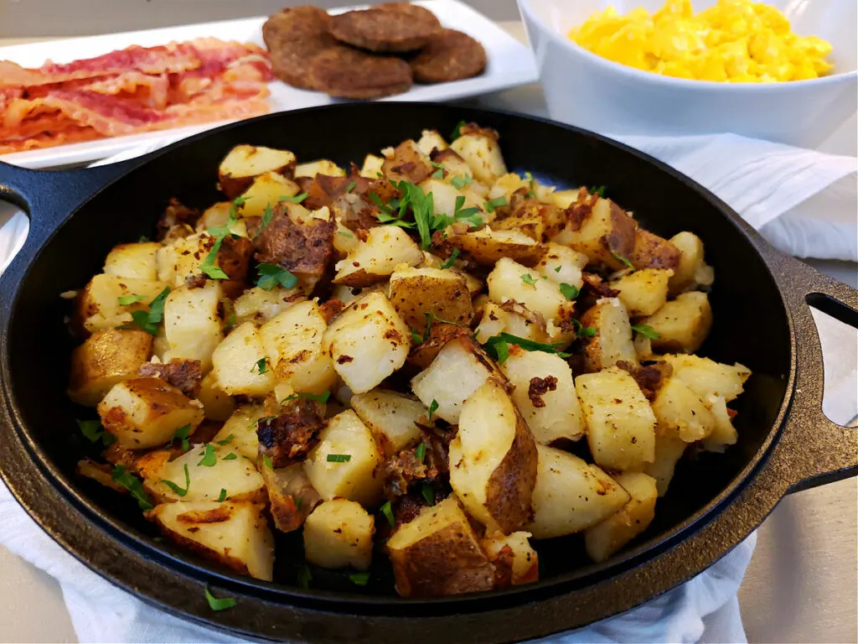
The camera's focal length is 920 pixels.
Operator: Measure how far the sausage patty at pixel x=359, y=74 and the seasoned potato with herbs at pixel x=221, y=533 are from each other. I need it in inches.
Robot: About 12.1 inches, straight-line.
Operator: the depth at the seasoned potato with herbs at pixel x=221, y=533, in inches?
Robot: Maybe 8.7 inches.
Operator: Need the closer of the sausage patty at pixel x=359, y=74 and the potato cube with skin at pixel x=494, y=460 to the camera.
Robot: The potato cube with skin, it seems.
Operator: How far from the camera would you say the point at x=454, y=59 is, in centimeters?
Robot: The depth is 49.2 centimeters.
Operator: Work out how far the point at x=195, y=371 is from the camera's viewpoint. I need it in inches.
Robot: The camera is 10.4 inches from the point at x=195, y=371.
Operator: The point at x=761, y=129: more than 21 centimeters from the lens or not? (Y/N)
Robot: Y
